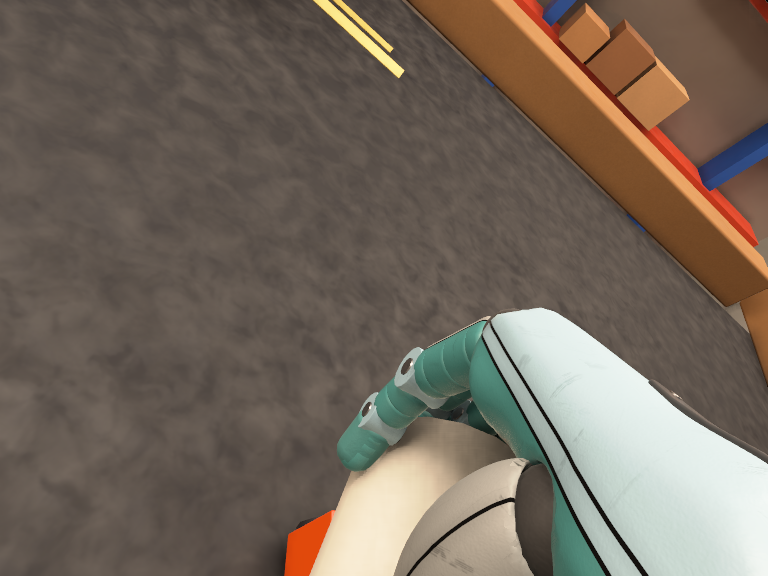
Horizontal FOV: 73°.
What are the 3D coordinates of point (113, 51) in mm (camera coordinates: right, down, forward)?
(-362, -316, 699)

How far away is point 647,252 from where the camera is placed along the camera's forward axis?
5.191 ft

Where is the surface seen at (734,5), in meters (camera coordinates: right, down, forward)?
(1.578, -1.272, 2.353)

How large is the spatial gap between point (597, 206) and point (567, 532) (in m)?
1.584

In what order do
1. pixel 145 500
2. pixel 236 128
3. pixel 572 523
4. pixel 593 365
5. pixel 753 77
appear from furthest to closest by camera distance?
pixel 753 77
pixel 236 128
pixel 145 500
pixel 593 365
pixel 572 523

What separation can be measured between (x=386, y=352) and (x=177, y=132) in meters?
0.407

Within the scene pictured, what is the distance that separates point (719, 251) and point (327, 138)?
1384 mm

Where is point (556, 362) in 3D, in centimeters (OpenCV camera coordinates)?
(3.6, 1.6, 10.9)

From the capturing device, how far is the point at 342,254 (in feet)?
2.520

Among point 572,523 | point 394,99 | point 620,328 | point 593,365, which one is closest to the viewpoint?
point 572,523

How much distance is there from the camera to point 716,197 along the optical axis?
2.756m

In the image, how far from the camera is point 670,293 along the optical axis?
152.2 cm

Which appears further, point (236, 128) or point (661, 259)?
point (661, 259)

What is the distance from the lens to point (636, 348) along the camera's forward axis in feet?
3.944

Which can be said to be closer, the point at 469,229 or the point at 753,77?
the point at 469,229

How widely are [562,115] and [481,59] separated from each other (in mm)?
284

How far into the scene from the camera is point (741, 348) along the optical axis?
1.660 metres

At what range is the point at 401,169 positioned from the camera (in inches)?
38.70

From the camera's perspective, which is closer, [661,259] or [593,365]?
[593,365]

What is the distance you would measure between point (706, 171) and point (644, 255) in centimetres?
159.9

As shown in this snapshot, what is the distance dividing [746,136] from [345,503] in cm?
321.4

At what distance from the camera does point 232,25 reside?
0.891 m

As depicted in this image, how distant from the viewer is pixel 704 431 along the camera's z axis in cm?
8.5
